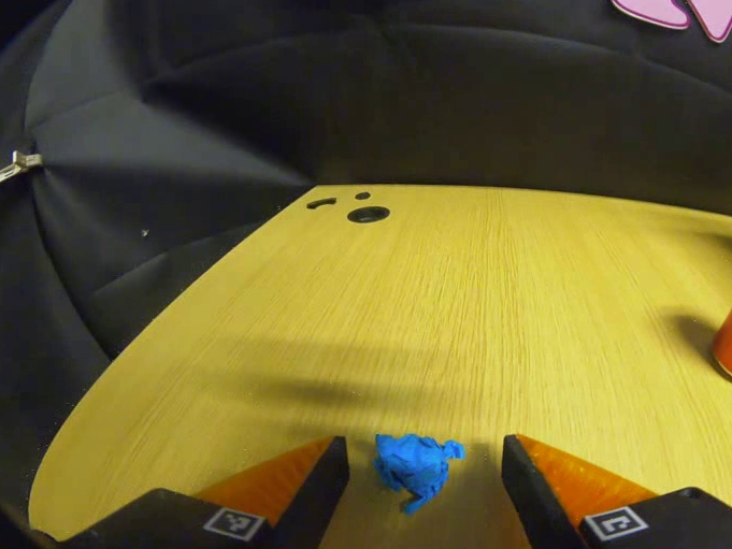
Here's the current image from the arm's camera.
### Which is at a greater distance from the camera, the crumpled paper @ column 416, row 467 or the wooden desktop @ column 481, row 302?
The wooden desktop.

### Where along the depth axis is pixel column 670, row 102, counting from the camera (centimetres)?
26.3 centimetres.

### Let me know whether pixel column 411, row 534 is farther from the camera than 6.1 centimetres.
Yes.

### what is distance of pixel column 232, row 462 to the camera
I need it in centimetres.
15.4 centimetres.

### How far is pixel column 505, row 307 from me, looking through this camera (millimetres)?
249 millimetres.

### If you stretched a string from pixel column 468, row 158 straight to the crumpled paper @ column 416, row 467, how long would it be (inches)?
17.3 inches.

